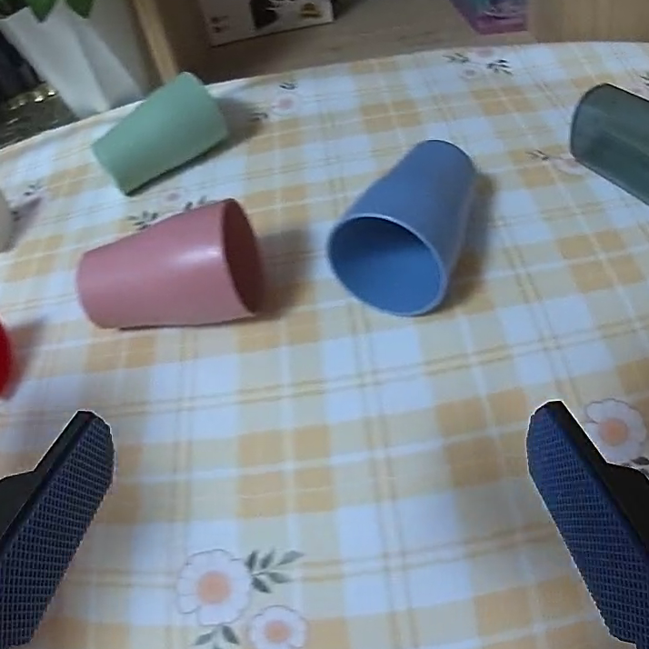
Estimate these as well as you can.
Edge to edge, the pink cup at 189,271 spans 6.2 centimeters.
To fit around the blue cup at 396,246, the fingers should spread 6.4 centimeters.
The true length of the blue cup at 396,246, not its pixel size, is 11.2 centimeters.
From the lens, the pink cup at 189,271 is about 30.5 centimeters away.
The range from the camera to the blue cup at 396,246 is 35.0 centimeters.
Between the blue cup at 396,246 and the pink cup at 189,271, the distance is 12.9 centimeters.
